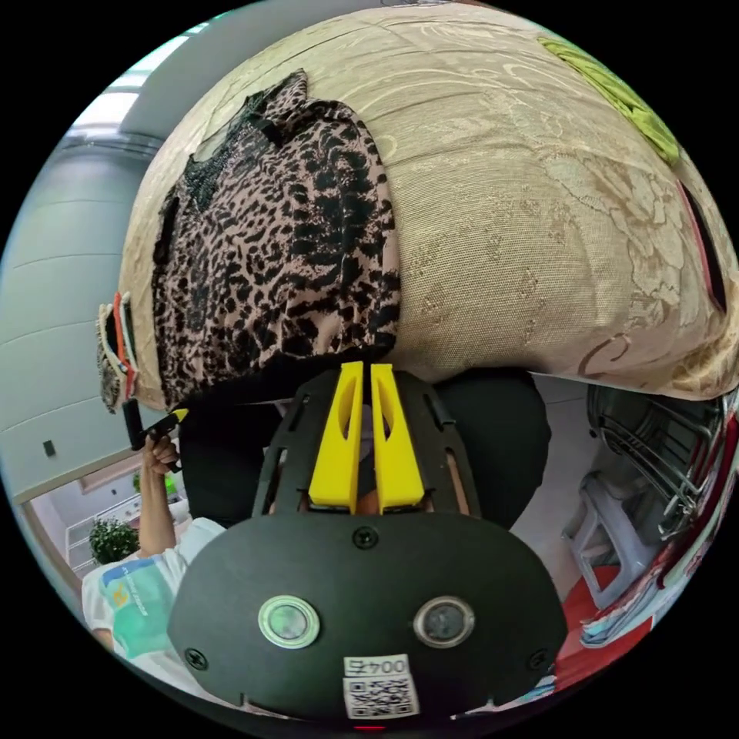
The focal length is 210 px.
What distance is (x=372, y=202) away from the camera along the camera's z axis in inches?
6.97

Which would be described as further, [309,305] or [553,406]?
[553,406]

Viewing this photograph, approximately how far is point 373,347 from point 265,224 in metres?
0.258

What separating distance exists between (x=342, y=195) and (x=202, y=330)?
0.340 meters

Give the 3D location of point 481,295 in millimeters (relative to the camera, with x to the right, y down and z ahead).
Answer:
(98, -71, 170)

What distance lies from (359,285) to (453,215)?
0.115 metres

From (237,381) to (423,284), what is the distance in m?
0.318

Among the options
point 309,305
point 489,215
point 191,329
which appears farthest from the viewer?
point 191,329

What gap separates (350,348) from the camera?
0.212 metres

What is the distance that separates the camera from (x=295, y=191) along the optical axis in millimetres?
216

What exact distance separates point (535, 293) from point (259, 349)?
33.4cm

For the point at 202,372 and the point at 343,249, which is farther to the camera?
the point at 202,372

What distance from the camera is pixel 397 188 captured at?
0.175 m

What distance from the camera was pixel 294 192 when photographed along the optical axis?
0.708 feet

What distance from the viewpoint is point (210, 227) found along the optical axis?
0.999 ft

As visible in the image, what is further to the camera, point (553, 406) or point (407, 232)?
point (553, 406)

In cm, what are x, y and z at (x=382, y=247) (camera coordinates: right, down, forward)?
(1.0, -11.8, 17.9)

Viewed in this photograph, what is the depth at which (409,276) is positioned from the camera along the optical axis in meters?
0.186

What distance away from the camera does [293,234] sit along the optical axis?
21.5 cm

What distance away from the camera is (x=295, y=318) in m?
0.227

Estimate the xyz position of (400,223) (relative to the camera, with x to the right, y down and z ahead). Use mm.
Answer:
(28, -149, 179)

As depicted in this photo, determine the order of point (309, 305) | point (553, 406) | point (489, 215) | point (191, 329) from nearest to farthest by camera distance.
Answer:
point (489, 215)
point (309, 305)
point (191, 329)
point (553, 406)

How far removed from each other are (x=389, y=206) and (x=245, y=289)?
0.751ft
